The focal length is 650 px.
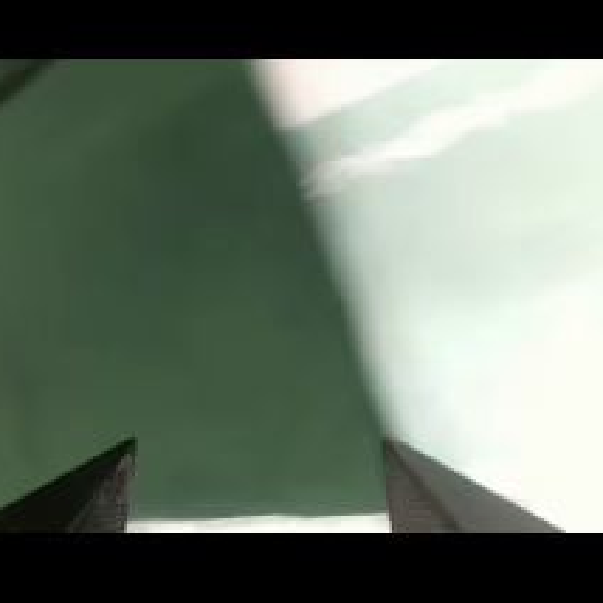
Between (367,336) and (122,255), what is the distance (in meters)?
0.113

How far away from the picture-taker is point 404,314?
0.731 ft

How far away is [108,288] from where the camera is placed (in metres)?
0.283

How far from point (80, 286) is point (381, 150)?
15.5 centimetres

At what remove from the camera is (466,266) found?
20.8 centimetres

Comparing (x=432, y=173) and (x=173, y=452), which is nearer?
(x=432, y=173)

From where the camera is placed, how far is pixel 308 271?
235 mm

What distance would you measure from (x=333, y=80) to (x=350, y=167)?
0.091ft

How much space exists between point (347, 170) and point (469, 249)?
47mm

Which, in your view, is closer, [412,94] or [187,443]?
[412,94]

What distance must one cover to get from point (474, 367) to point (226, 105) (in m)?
0.124

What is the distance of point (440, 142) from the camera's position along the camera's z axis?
20.1 centimetres

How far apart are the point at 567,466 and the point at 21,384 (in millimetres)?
259

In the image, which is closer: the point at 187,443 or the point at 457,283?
the point at 457,283

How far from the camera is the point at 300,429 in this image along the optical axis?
25.7 centimetres

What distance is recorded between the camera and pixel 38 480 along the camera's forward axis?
338 mm

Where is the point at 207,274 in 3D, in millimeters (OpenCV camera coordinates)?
(-38, -11, 256)

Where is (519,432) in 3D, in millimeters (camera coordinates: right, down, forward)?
(71, 43, 216)

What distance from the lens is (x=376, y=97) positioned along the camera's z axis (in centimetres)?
20.6

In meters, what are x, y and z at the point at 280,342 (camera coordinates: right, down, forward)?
(-0.008, 0.016, 0.249)

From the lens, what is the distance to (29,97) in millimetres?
272
